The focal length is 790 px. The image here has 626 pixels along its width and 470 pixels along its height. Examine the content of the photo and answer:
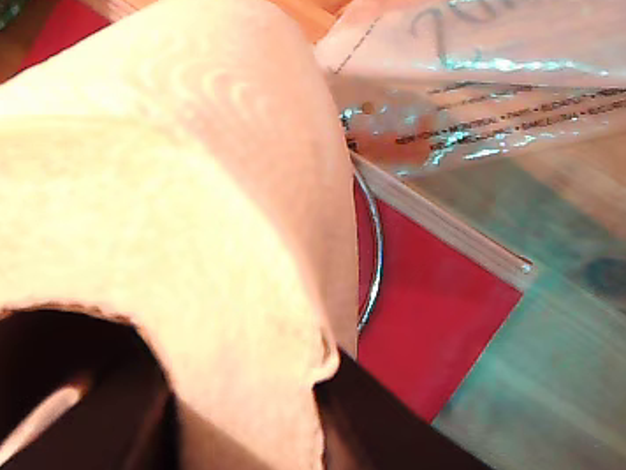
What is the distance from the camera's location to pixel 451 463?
91 millimetres

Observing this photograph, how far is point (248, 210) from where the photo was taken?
0.101 m

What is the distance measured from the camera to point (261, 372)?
0.110 m

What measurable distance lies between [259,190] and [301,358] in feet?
0.077

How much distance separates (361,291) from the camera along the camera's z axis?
0.378 m

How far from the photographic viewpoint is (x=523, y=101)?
36.6 cm

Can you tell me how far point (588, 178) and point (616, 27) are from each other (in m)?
0.067

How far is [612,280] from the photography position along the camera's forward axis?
371 mm

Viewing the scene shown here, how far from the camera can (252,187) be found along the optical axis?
10.4 centimetres

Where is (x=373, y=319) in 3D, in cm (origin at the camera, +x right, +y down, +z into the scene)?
(2.8, 3.9, 37.8)

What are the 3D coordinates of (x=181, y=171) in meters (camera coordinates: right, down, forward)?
(-0.017, -0.008, 0.100)

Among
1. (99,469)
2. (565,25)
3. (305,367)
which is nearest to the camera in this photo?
(99,469)

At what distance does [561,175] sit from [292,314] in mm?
287

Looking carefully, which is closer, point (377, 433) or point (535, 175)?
point (377, 433)

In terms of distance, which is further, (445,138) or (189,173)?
(445,138)

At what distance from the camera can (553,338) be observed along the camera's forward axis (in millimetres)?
375

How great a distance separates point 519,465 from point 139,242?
0.318 meters

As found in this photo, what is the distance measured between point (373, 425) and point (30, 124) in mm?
56

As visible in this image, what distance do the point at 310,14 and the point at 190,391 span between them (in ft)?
0.949

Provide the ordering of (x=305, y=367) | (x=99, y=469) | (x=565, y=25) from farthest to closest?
(x=565, y=25) > (x=305, y=367) > (x=99, y=469)

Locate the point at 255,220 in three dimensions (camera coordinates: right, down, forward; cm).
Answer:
(-0.7, -0.2, 10.2)

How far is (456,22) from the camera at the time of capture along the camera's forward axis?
1.193 ft

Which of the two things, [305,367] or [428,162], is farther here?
[428,162]
